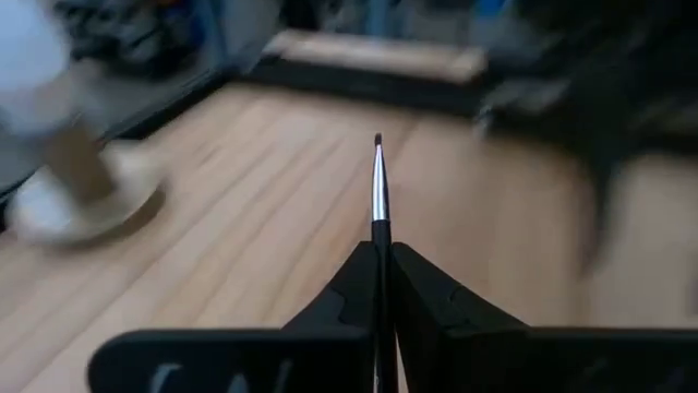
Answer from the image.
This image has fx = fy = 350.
Tell which is farther away: point (104,56) or point (205,207).
point (104,56)

What distance is point (603,105) from the camera at? (Unit: cm) No need to be exact. Spell it out.
sixteen centimetres

I want to know how far point (39,280) is from the camera. (Unit: cm) No need to be exact. Spell it out.
twenty-three centimetres

depth from camera for point (133,141)
(Unit: cm) No need to be exact. Spell it out.
thirty-four centimetres

What is the Euclidean distance between point (205,207) and point (93,203)? (Unit: cm) No need to be exact. Spell it out.
eight centimetres

How much is the distance from point (133,141) to point (212,87)? (Unit: cm) No need to be exact. Spell it out.
twelve centimetres

At what distance from the camera does point (212,87) appear? (Unit: cm) No need to be exact. Spell it out.
forty-two centimetres

